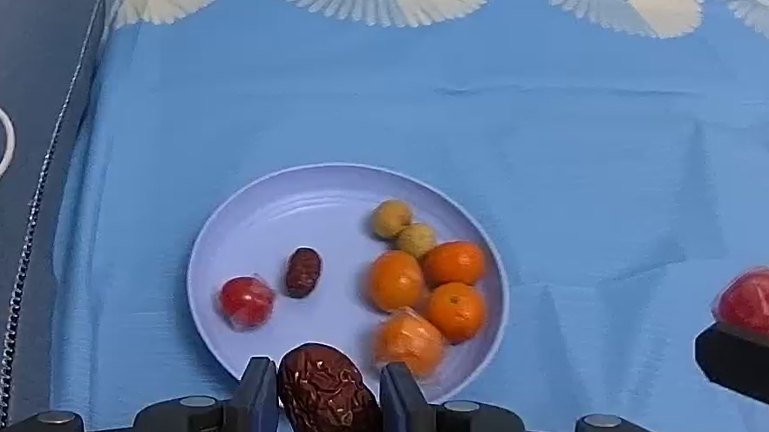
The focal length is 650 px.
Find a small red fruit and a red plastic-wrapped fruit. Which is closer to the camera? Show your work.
Small red fruit: at (248, 303), depth ~ 38.1 cm
Red plastic-wrapped fruit: at (768, 305), depth ~ 14.9 cm
Depths: 14.9 < 38.1
Closer to the camera: red plastic-wrapped fruit
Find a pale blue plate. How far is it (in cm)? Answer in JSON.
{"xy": [265, 220], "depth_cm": 44.7}
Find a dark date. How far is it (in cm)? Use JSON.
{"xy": [302, 273], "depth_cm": 40.8}
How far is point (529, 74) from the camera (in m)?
0.606
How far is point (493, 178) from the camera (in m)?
0.508
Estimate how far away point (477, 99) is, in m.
0.574
